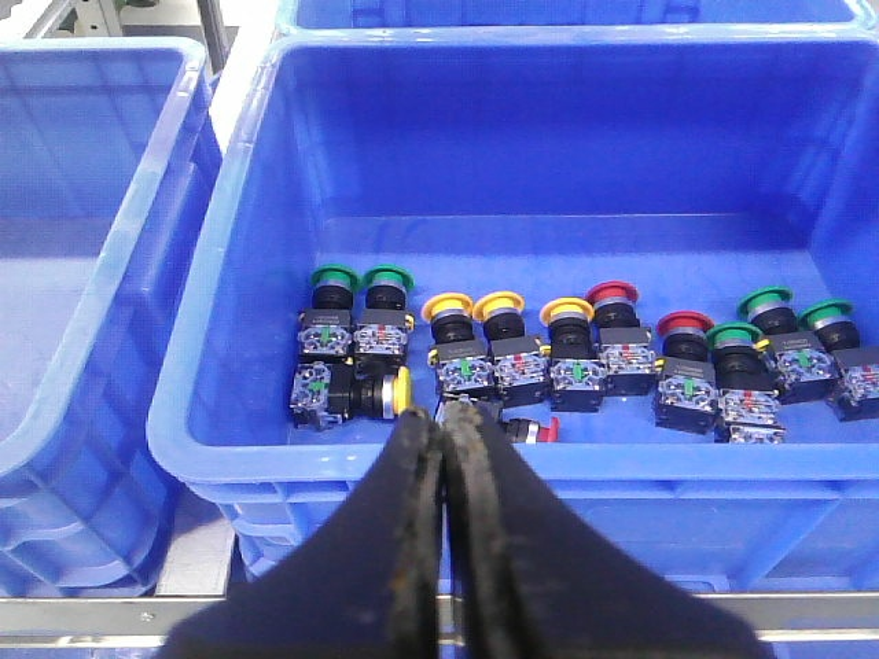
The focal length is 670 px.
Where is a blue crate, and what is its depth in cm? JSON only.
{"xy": [111, 154], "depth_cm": 52.0}
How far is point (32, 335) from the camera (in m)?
0.491
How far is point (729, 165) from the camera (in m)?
0.533
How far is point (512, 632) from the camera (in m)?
0.067
